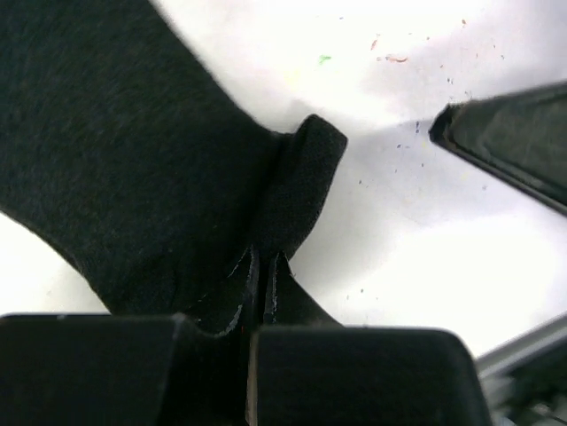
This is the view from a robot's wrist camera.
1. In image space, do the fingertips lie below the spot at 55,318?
No.
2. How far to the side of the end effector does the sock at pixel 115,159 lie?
Left by 5.7 cm.
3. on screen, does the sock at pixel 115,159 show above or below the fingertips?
Above.
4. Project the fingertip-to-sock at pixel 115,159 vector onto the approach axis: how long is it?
Approximately 1.7 cm.
